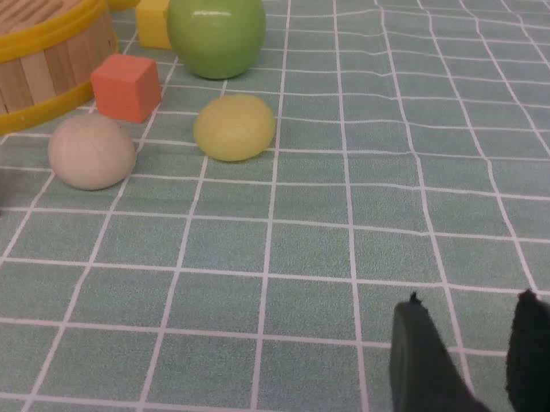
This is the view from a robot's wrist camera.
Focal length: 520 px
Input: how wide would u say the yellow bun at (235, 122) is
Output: 5.3 cm
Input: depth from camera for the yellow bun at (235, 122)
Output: 32.4 cm
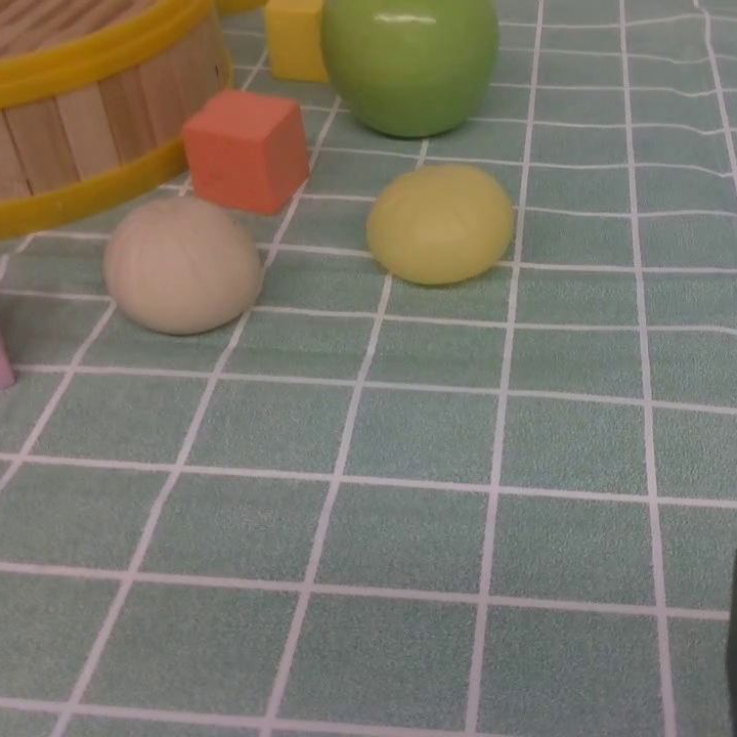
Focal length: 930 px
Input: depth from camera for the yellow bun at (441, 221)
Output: 32.2 cm
